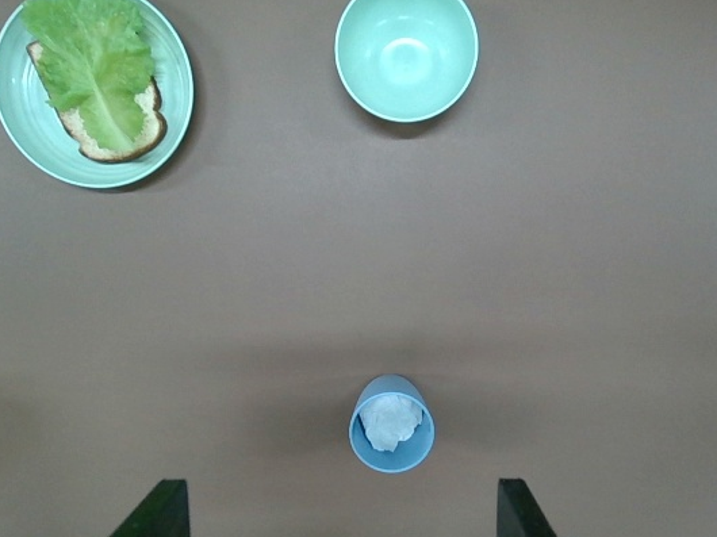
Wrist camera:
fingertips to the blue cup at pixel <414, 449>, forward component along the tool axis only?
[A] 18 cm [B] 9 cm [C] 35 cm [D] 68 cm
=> C
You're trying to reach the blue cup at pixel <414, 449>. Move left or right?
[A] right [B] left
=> A
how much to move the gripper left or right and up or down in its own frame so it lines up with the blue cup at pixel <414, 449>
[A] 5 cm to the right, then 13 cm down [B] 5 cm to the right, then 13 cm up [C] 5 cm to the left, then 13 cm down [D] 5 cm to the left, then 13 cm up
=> A
